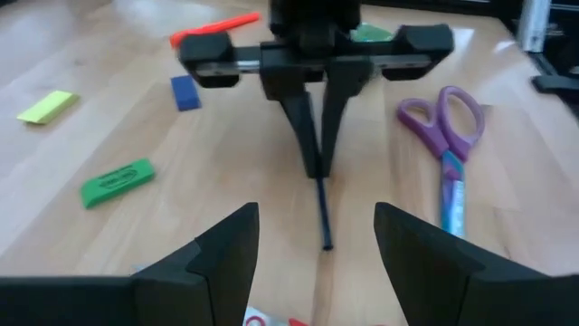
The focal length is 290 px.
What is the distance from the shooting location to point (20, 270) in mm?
168

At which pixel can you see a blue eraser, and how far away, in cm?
(185,93), 27.8 cm

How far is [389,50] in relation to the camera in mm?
200

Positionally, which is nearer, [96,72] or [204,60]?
[204,60]

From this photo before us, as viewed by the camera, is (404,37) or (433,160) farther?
(433,160)

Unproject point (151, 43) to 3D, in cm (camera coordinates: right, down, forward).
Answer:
(-17.4, -15.2, 36.1)

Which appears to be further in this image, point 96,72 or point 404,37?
point 96,72

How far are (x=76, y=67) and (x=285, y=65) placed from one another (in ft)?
0.89

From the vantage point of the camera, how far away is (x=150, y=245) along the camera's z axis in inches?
7.11

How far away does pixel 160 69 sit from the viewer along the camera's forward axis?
0.32 meters

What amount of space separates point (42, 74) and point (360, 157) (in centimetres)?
33.8

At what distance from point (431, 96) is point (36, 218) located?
34.7cm

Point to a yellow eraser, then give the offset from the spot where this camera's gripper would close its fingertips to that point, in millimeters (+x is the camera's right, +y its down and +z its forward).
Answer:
(45, 105), offset (-231, -73, 151)

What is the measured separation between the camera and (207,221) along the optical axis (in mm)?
193

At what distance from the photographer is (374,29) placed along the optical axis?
341 millimetres

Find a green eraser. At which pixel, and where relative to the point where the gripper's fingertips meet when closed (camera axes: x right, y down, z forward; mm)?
[118,182], offset (-132, -7, 95)

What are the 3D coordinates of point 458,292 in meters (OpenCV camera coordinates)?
(0.035, 0.027, 0.062)

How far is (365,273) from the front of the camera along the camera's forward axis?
0.568 feet

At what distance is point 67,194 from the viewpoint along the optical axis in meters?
0.20
